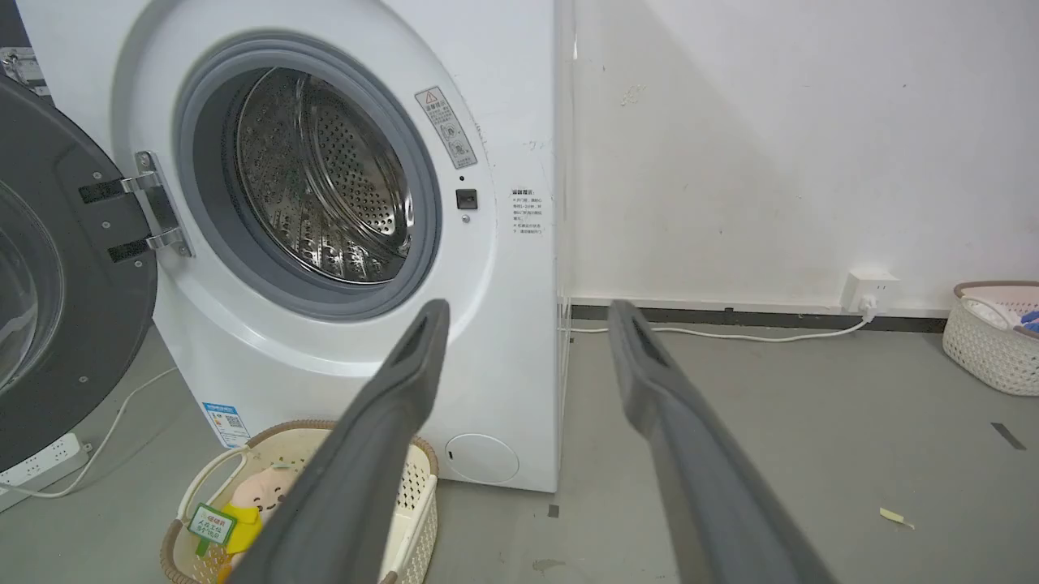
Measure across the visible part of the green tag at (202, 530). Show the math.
Real size ≈ 4.9 cm
Opposite edges: (189, 524), (226, 541)
Apparent size = √((226 - 189)² + (541 - 524)²) = 41 px
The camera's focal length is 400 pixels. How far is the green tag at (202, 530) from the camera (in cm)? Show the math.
Distance = focal length × real size / apparent size = 400 × 4.9 / 41 = 47.8 cm
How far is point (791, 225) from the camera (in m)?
0.860
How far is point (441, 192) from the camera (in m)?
0.427
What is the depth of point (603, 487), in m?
0.635
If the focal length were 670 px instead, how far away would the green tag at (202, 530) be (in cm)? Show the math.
Distance = focal length × real size / apparent size = 670 × 4.9 / 41 = 80.1 cm
